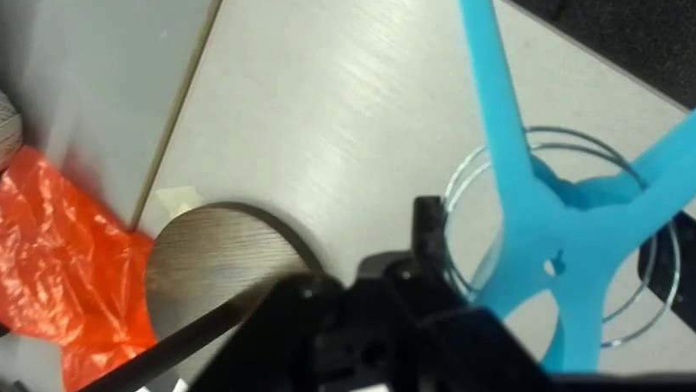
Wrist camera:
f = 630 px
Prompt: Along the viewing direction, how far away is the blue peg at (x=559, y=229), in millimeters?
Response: Around 150 mm.

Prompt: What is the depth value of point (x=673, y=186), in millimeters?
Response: Maybe 141 mm.

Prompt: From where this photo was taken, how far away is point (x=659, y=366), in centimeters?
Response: That's 38.1 cm.

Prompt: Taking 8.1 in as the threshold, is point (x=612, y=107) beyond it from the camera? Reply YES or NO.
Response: YES

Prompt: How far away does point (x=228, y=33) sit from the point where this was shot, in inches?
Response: 18.5 in, roughly.

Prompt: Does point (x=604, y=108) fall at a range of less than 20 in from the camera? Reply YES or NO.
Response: YES

